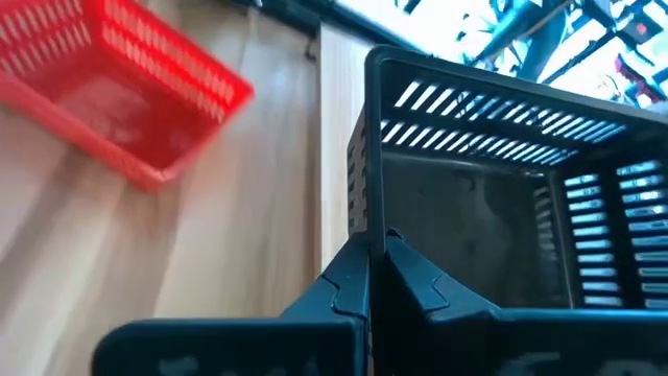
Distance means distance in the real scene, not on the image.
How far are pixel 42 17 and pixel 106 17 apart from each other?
0.136 ft

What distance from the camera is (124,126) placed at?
265 mm

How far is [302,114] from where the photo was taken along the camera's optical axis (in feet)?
1.206

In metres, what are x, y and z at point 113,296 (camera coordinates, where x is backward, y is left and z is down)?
(-0.214, 0.145, 0.068)

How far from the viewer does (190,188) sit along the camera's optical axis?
27.0cm

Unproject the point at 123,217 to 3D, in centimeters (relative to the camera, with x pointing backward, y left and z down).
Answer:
(-23.7, 15.2, 2.0)

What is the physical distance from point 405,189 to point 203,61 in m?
0.198

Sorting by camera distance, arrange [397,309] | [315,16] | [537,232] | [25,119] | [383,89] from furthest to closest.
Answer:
[315,16]
[25,119]
[537,232]
[383,89]
[397,309]

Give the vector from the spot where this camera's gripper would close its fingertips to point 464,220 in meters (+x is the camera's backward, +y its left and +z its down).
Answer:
(-0.076, -0.058, -0.001)

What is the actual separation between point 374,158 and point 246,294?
0.632ft

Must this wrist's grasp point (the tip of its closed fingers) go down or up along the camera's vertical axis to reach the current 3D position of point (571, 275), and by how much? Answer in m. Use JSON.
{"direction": "down", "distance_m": 0.033}

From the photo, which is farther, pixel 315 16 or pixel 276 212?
pixel 315 16

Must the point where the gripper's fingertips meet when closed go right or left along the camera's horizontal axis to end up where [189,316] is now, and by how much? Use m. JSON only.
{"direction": "left", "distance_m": 0.113}

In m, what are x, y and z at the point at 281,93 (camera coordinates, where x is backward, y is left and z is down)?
(-0.366, 0.063, -0.103)

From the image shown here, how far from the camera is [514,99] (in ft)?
0.484

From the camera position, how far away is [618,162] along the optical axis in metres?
0.192

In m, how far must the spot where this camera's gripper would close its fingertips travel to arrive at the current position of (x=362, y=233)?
0.008

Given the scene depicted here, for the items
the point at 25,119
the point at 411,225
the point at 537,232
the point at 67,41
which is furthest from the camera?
the point at 67,41

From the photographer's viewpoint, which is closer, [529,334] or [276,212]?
[529,334]

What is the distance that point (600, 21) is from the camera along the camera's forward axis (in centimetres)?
219.4

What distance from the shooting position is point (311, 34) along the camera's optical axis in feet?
1.428

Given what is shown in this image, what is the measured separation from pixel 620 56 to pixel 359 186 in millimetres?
3235

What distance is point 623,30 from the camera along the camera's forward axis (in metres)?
2.149

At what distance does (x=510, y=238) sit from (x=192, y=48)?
265 mm

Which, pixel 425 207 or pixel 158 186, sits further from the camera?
pixel 158 186

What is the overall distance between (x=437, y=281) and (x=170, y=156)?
0.850 ft

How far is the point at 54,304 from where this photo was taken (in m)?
0.198
